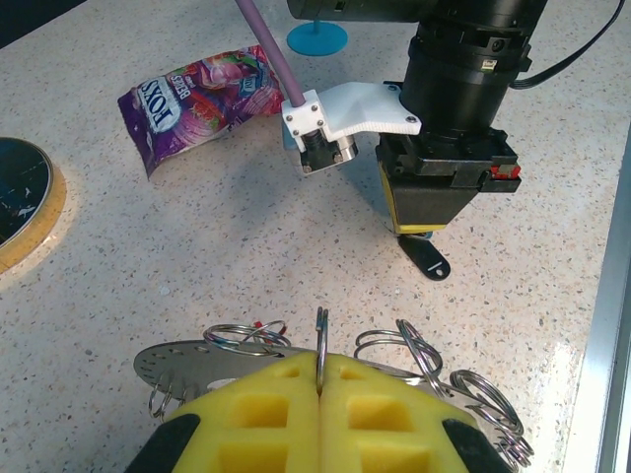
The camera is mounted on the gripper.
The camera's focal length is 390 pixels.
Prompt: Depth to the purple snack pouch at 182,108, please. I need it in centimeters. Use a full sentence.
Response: In camera coordinates, the purple snack pouch at 182,108 has a depth of 34.8 centimetres.

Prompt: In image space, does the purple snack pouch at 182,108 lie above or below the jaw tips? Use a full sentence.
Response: The purple snack pouch at 182,108 appears above the jaw tips in the shot.

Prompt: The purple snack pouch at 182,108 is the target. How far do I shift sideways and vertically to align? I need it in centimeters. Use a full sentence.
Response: You point straight at the purple snack pouch at 182,108 after moving 12.8 centimetres left and 1.8 centimetres up.

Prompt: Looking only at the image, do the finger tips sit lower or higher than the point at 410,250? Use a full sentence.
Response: In the image, the finger tips appear lower than the point at 410,250.

